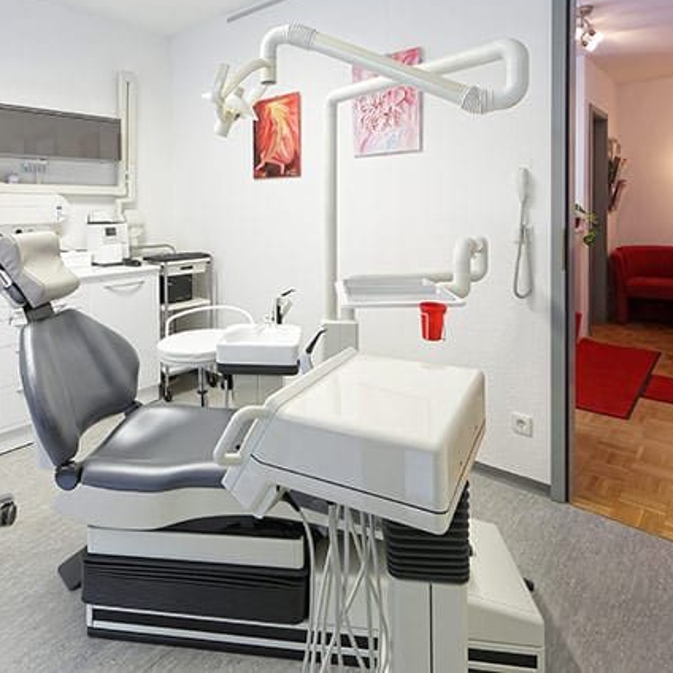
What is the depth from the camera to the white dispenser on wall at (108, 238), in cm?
393.4
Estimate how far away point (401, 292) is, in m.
1.393
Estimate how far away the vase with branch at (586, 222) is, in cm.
547.9
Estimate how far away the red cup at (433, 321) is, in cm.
123.5
